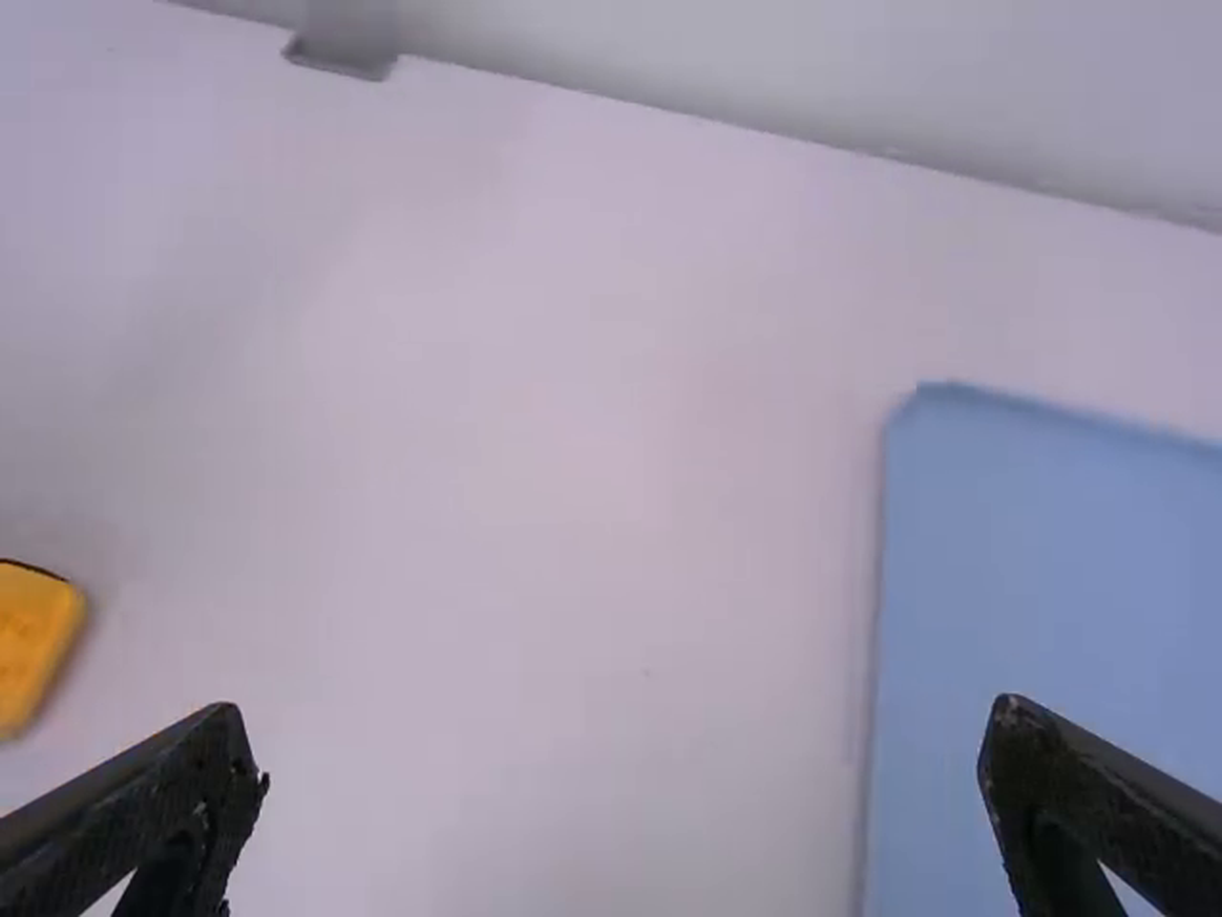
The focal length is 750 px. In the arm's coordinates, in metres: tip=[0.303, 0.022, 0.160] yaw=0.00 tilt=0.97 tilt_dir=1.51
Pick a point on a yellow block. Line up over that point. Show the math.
Yellow block: at (41, 606)
Where the gripper would land: (571, 837)
Error right in the image ~ -0.191 m
Error up in the image ~ 0.070 m
Image right, in the arm's axes = (cos(yaw), sin(yaw)) = (cos(0.00), sin(0.00)) = (1.000, 0.000)
Image up, in the arm's axes = (-sin(yaw), cos(yaw)) = (0.000, 1.000)
Move = error right * image right + error up * image up = -0.191 * (1.000, 0.000) + 0.070 * (0.000, 1.000) = (-0.191, 0.070) m
New position = tip + move = (0.303, 0.022) + (-0.191, 0.070) = (0.112, 0.092) m
Distance to move = sqrt((-0.191)**2 + 0.070**2) = 0.203 m
Lined up before moving (within 0.02 m)? 0.203 >= 0.02, so no
